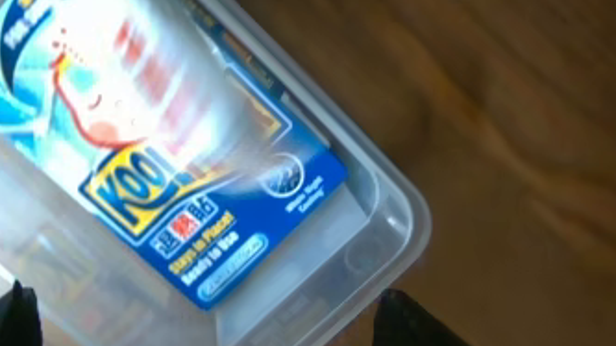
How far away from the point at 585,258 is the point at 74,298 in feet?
0.927

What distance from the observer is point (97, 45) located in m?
0.256

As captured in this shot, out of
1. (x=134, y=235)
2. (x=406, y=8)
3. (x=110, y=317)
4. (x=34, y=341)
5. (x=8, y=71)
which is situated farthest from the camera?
(x=110, y=317)

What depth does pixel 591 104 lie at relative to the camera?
33.7 cm

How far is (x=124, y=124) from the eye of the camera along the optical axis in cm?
26.7

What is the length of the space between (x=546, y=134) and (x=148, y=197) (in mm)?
209

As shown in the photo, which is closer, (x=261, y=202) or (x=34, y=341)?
(x=34, y=341)

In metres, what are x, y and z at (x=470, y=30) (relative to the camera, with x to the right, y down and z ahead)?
(0.080, -0.072, 0.314)

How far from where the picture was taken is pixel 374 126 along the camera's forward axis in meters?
0.322

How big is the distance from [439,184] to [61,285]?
0.213m

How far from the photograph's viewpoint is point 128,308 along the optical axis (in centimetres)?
33.1

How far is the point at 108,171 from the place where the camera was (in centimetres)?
27.2

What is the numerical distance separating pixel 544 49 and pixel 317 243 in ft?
0.499

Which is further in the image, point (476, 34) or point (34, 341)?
point (476, 34)

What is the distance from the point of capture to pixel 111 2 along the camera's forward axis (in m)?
0.251

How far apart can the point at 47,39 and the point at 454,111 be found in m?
0.207

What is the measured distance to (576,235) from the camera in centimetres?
35.9

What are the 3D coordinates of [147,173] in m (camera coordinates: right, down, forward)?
(-0.076, 0.000, 0.275)

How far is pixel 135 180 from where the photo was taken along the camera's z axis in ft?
0.903

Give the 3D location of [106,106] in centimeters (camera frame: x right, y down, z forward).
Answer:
(-9.2, -3.0, 26.3)

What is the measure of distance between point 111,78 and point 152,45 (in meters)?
0.024

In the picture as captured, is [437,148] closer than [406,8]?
No

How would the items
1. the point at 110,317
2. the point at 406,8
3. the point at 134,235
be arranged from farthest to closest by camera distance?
the point at 110,317
the point at 406,8
the point at 134,235
